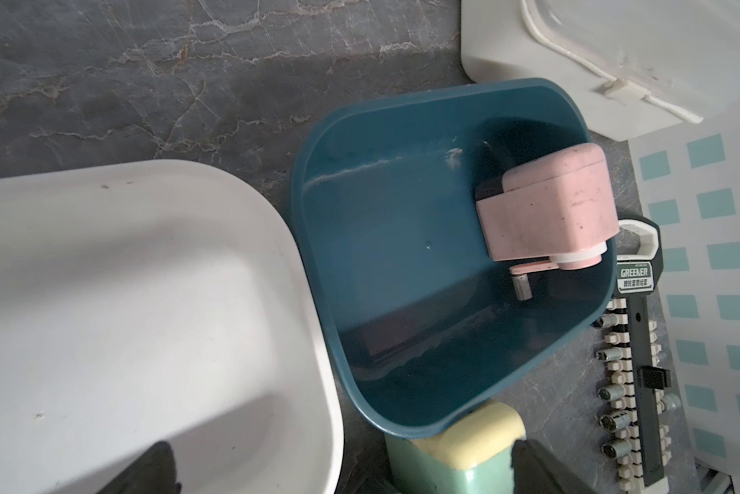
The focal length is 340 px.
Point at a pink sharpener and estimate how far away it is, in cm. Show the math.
Position in the image: (553, 220)
Edge pixels: (530, 161), (571, 269)
Size in the image = √((571 − 530)² + (269 − 161)²) = 116 px
True size ≈ 7.7 cm
Distance from the camera = focal length × true size / size in the image = 340 × 7.7 / 116 = 22.6 cm
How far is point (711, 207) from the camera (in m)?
0.413
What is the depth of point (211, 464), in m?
0.188
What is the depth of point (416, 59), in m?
0.274
